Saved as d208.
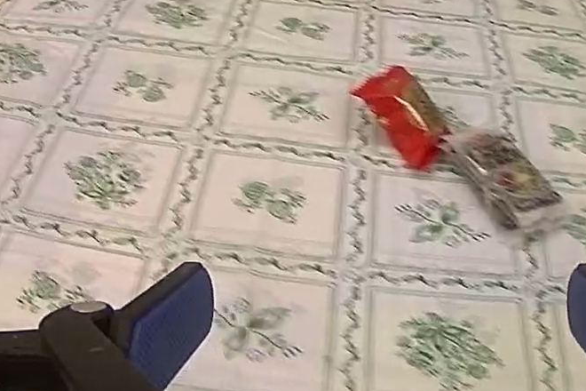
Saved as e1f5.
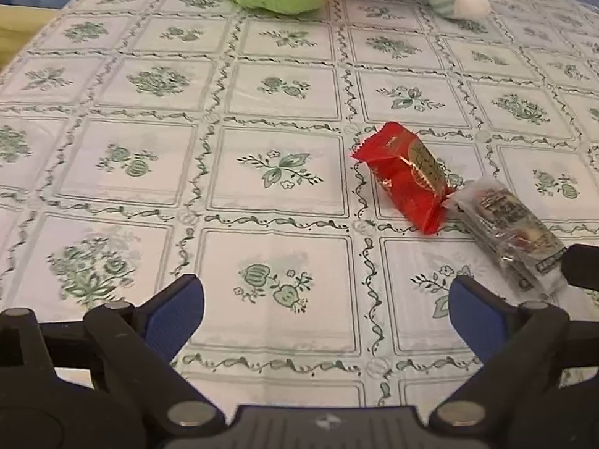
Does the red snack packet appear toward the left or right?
Right
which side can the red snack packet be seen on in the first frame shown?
Right
